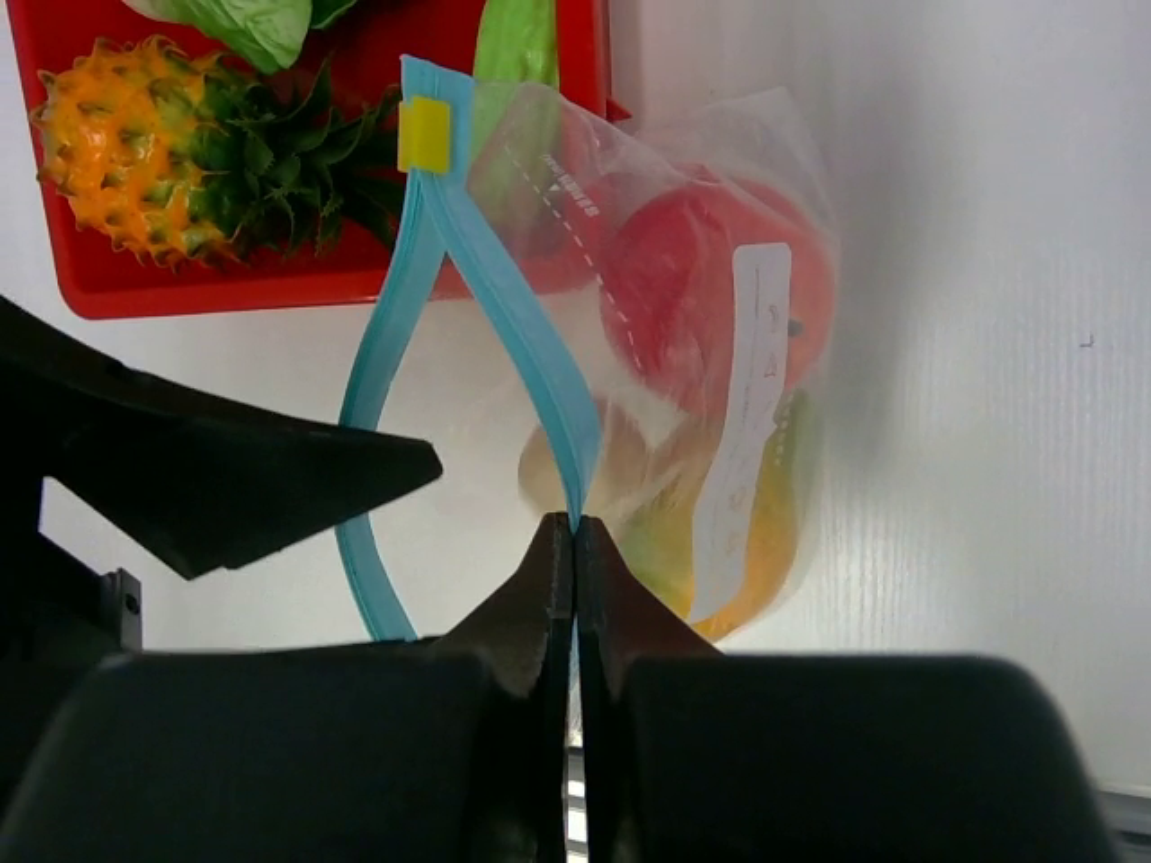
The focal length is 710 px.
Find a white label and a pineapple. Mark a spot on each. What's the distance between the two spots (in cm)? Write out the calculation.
White label: at (722, 522), depth: about 22.5 cm
Pineapple: at (177, 157), depth: about 29.4 cm
Difference across the image: about 26.0 cm
Depth difference = 29.4 - 22.5 = 6.9 cm
Distance = sqrt(difference across the image^2 + depth difference^2) = sqrt(26.0^2 + 6.9^2) = 26.9 cm
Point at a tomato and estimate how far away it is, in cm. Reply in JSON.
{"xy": [669, 295], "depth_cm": 21.6}
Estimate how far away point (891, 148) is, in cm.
28.2
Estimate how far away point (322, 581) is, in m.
0.433
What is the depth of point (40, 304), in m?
0.472
